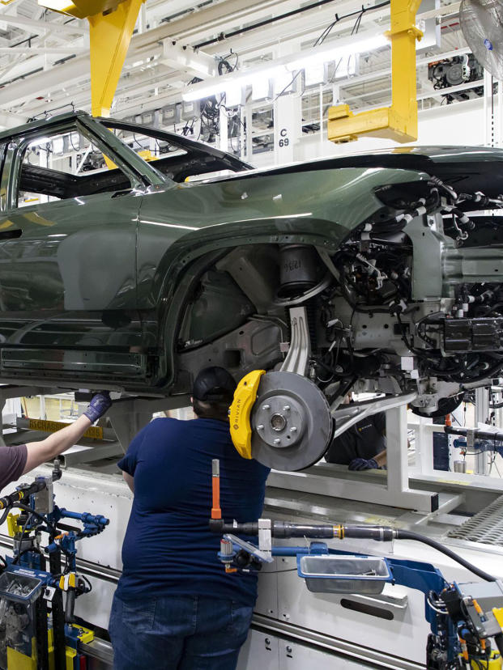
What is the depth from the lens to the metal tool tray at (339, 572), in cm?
158.6
